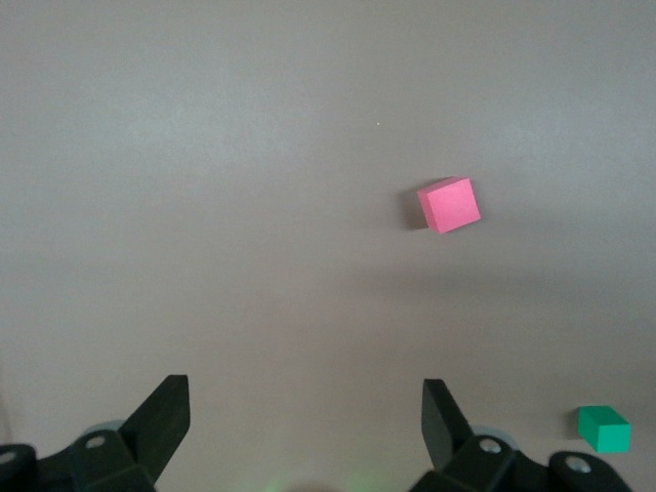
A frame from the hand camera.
**Question:** Relative to the camera, is the green cube at (x=604, y=426) nearer than the red cube at (x=450, y=203)?
[A] Yes [B] No
**Answer:** B

**Question:** If I'm looking through this camera, how far away is the surface at (x=211, y=172)?
[A] 19 centimeters [B] 11 centimeters [C] 58 centimeters [D] 33 centimeters
**Answer:** C

**Question:** Could you estimate how far the surface at (x=122, y=407) is from the camera?
[A] 313 centimeters [B] 67 centimeters [C] 144 centimeters [D] 31 centimeters
**Answer:** B

**Question:** distance camera the surface at (x=607, y=368)
[A] 127 centimeters [B] 65 centimeters
**Answer:** B

**Question:** distance from camera to the surface at (x=396, y=231)?
[A] 29 centimeters [B] 14 centimeters [C] 60 centimeters
**Answer:** C

**Question:** Distance of the surface at (x=483, y=198) from the lens?
[A] 59 centimeters [B] 172 centimeters [C] 101 centimeters
**Answer:** A

